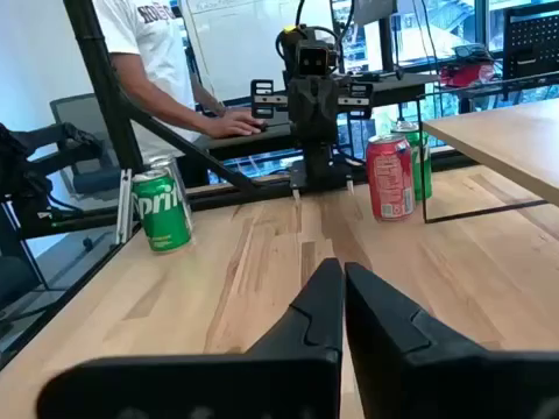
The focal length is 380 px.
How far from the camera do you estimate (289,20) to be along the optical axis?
3.033 meters

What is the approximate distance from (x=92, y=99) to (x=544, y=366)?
3.531m

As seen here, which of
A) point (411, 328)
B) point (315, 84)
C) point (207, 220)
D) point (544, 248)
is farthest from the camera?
point (207, 220)

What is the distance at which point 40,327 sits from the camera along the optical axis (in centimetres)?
48.5

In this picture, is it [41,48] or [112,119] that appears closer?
[112,119]

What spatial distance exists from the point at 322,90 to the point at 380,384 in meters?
0.513

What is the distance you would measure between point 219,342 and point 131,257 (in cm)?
30.8

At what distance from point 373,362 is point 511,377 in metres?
0.042

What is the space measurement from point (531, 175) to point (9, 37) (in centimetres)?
349.5

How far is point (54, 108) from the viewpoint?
10.054 feet

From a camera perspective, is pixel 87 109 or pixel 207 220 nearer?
pixel 207 220

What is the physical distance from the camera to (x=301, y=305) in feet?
0.247

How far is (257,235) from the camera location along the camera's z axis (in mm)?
615

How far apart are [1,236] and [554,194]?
2121 millimetres

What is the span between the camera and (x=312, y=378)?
3.4cm

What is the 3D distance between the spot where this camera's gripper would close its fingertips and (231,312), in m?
0.344

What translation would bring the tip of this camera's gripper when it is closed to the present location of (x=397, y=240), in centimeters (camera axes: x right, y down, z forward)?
(14.1, 2.4, 39.5)

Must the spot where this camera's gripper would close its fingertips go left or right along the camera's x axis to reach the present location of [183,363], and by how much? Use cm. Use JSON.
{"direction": "left", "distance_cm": 3.0}

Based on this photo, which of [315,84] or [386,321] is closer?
[386,321]

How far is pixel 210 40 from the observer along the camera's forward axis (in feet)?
10.407

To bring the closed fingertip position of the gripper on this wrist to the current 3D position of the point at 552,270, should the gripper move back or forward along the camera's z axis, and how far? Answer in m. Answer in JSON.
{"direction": "forward", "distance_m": 0.262}

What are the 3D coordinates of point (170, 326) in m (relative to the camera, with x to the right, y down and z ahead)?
(-0.119, 0.130, 0.431)

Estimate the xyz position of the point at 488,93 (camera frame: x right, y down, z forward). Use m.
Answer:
(1.259, -0.699, 2.153)

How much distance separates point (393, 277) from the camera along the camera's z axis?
1.395 ft

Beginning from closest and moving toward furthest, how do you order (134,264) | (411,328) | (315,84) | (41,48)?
(411,328) → (315,84) → (134,264) → (41,48)

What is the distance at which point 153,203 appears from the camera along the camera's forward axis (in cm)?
58.1

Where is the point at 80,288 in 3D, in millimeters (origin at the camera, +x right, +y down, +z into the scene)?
(-282, 112, 565)
